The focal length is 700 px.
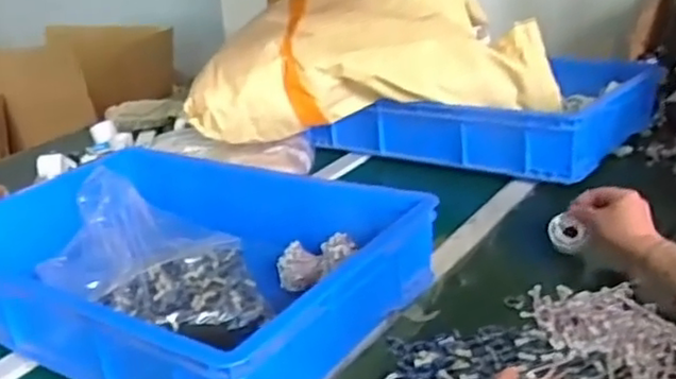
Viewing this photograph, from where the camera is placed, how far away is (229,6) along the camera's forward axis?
8.324ft

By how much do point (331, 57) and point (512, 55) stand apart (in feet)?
1.080

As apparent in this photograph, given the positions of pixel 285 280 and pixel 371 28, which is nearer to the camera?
pixel 285 280

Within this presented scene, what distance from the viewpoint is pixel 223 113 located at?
126.5 cm

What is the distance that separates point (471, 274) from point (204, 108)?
57.9 cm

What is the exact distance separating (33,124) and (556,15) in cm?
180.5

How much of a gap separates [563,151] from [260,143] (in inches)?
22.10

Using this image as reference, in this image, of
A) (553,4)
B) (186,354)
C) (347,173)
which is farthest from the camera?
(553,4)

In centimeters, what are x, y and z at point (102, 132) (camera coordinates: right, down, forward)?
(-53.9, -13.2, 158.0)

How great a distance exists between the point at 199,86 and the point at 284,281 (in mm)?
492

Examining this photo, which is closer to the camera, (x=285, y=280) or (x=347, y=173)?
(x=285, y=280)

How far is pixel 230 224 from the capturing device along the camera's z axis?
42.09 inches

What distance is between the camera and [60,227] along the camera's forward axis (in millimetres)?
948

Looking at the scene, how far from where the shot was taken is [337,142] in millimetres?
1435

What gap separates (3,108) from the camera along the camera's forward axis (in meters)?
2.462

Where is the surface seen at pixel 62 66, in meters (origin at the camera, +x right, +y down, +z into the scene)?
(-1.043, -0.467, 2.611)

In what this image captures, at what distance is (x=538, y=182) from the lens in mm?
1209

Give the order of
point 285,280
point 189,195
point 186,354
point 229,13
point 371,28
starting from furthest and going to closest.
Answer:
point 229,13
point 371,28
point 189,195
point 285,280
point 186,354

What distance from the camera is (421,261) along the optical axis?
902mm

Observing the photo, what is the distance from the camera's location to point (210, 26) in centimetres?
260.9

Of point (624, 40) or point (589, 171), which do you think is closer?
point (589, 171)

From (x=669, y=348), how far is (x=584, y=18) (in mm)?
1202

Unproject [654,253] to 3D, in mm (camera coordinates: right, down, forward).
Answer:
(379, 78, 880)
